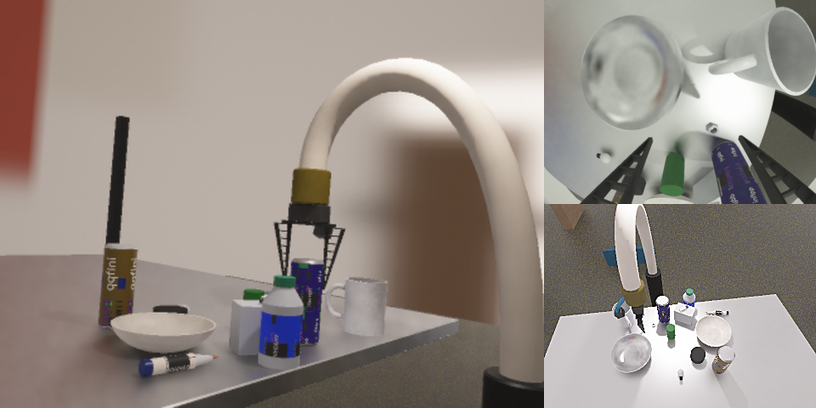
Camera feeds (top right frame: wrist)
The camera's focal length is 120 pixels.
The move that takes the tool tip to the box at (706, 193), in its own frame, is 2.8 cm right, 15.8 cm down and 3.0 cm forward.
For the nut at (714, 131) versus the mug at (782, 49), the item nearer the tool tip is the nut.
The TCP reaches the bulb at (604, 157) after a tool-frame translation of 18.5 cm left, 10.5 cm down and 5.9 cm forward.
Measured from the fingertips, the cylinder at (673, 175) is 9.2 cm away.
